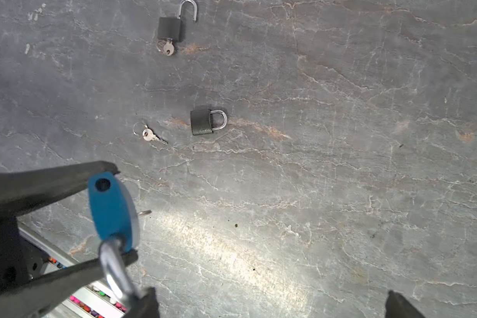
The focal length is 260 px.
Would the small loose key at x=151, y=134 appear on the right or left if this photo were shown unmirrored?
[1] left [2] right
1
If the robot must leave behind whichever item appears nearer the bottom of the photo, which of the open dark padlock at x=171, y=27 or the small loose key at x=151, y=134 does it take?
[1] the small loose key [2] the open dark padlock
2
